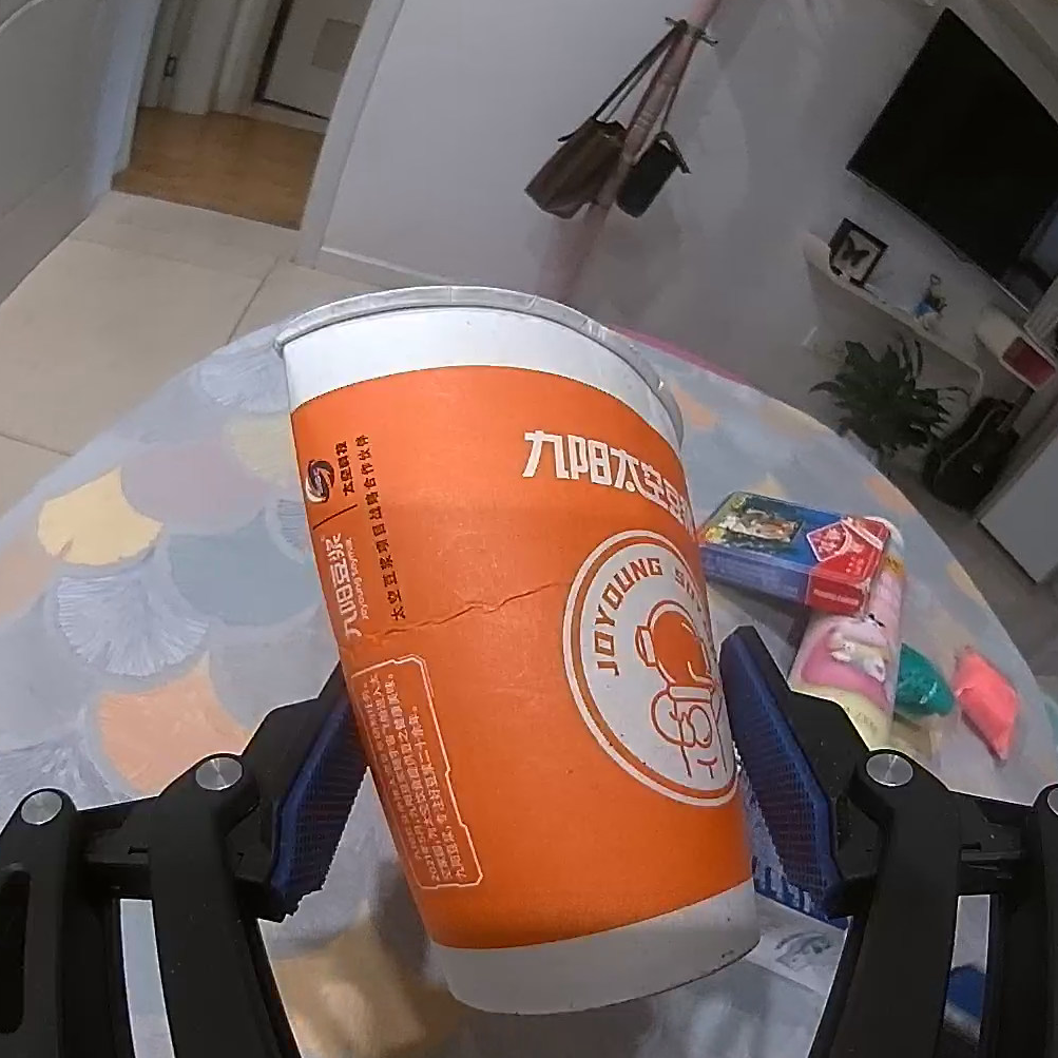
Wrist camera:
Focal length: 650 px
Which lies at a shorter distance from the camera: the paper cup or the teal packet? The paper cup
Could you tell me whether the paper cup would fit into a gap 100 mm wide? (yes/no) Yes
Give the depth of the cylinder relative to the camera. 247 mm
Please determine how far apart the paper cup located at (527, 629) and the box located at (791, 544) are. 228 mm
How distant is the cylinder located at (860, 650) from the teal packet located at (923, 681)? 72 mm
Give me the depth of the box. 288 mm
